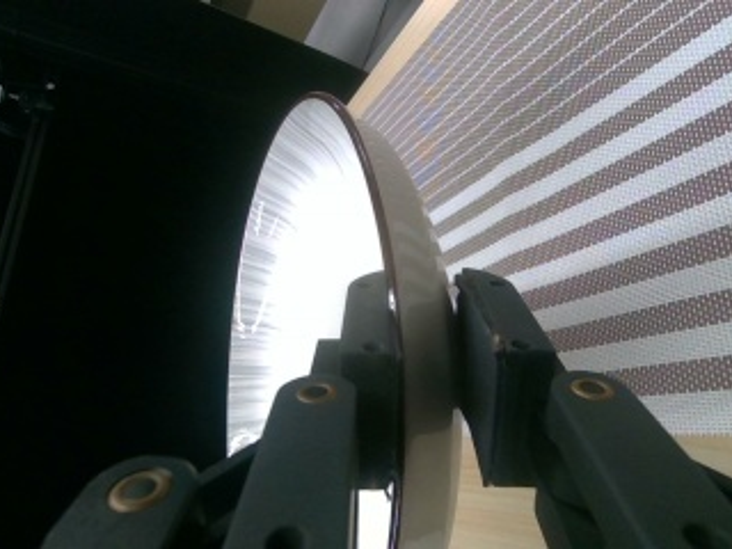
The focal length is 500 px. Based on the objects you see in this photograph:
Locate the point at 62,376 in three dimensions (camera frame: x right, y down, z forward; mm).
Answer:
(-704, 237, 1171)

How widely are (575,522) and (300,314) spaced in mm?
173

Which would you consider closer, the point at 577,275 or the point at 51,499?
the point at 577,275

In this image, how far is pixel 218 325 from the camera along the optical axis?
4.592 feet

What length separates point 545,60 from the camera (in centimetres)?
27.1

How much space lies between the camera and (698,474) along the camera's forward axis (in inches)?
2.04

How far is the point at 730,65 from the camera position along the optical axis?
0.182 metres

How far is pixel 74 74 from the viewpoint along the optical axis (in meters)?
1.273

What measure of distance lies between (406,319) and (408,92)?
1.189 ft

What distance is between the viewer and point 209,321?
1.389m

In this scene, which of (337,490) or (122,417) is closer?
(337,490)

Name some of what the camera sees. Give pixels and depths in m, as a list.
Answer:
- placemat [678,207]: 0.192 m

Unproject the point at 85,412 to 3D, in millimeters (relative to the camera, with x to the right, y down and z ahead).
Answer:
(-656, 324, 1179)

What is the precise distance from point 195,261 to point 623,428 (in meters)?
1.432

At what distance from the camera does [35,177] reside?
1.237 metres

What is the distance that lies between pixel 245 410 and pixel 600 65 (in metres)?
0.239

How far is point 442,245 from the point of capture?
1.096 feet

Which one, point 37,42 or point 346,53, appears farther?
point 346,53
